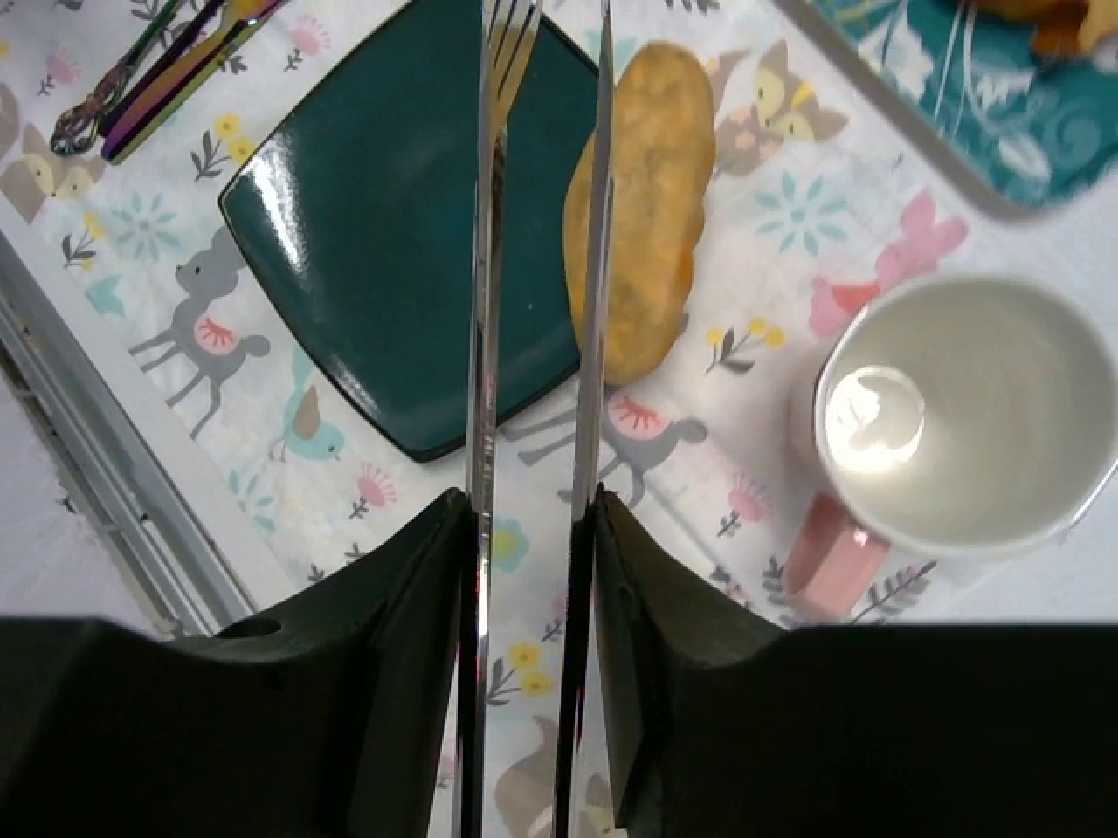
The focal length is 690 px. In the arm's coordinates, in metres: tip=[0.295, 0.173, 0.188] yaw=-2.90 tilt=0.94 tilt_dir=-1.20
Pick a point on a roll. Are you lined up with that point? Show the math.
Roll: pixel (638, 210)
Going straight down, the gripper lands at: (610, 478)
Offset right in the image: about 0.015 m
Offset up in the image: about 0.104 m
Image right, in the arm's axes = (cos(yaw), sin(yaw)) = (cos(-2.90), sin(-2.90)) = (-0.971, -0.239)
Image up, in the arm's axes = (-sin(yaw), cos(yaw)) = (0.239, -0.971)
Move = offset right * image right + offset up * image up = 0.015 * (-0.971, -0.239) + 0.104 * (0.239, -0.971) = (0.010, -0.105) m
Target = tip + move = (0.295, 0.173) + (0.010, -0.105) = (0.305, 0.068) m
Distance to move = sqrt(0.010^2 + (-0.105)^2) = 0.105 m
Lined up (within 0.02 m)? 0.105 >= 0.02, so no
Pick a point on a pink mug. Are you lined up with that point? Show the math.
Pink mug: pixel (961, 419)
Going straight down, the gripper lands at: (610, 478)
Offset right in the image: about 0.138 m
Offset up in the image: about 0.026 m
Image right, in the arm's axes = (cos(yaw), sin(yaw)) = (cos(-2.90), sin(-2.90)) = (-0.971, -0.239)
Image up, in the arm's axes = (-sin(yaw), cos(yaw)) = (0.239, -0.971)
Move = offset right * image right + offset up * image up = 0.138 * (-0.971, -0.239) + 0.026 * (0.239, -0.971) = (-0.128, -0.058) m
Target = tip + move = (0.295, 0.173) + (-0.128, -0.058) = (0.167, 0.115) m
Distance to move = sqrt((-0.128)^2 + (-0.058)^2) = 0.141 m
Lined up (within 0.02 m)? 0.141 >= 0.02, so no
